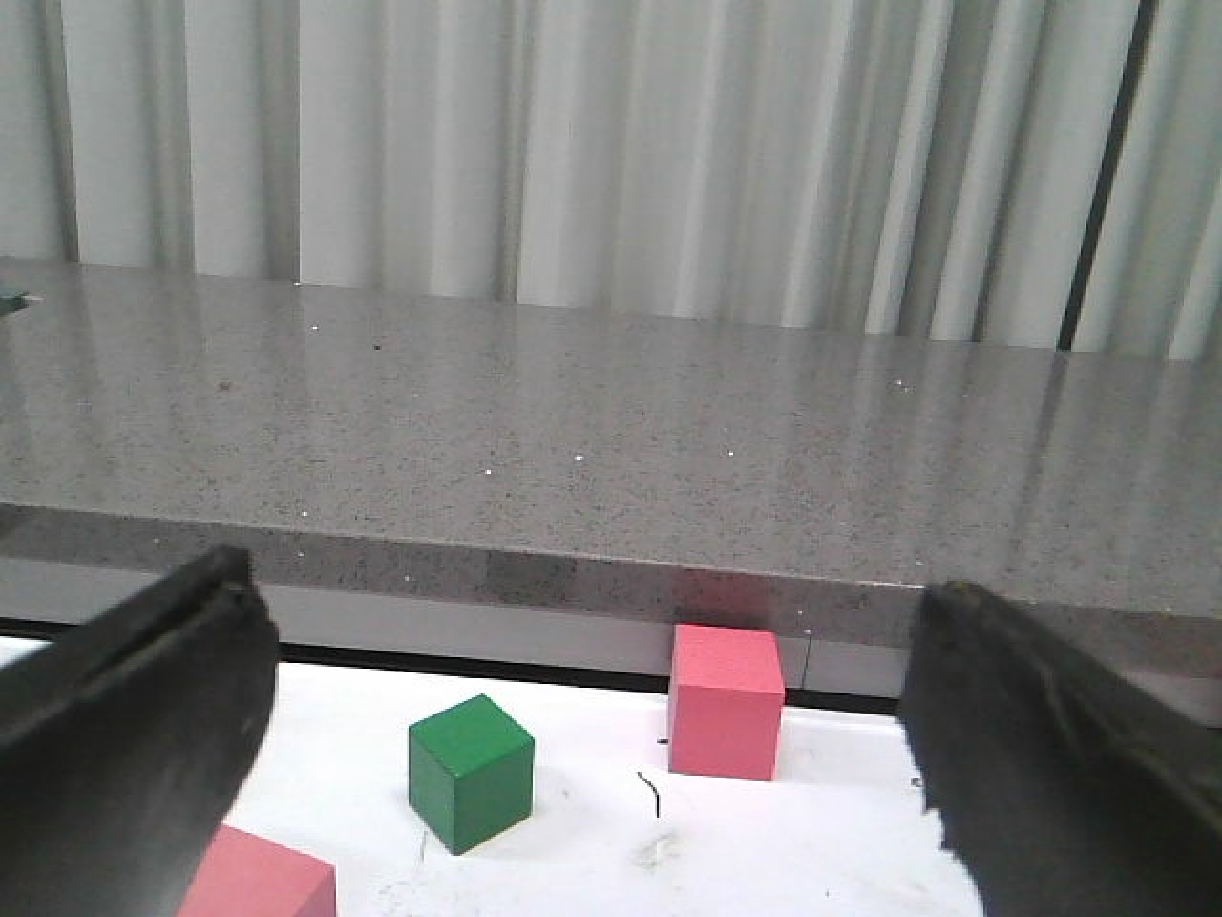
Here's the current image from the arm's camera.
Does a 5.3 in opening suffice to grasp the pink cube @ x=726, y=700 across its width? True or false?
True.

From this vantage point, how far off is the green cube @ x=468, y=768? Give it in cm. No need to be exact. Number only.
46

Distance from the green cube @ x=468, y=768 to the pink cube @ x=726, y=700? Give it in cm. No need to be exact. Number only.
15

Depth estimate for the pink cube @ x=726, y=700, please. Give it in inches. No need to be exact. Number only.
20

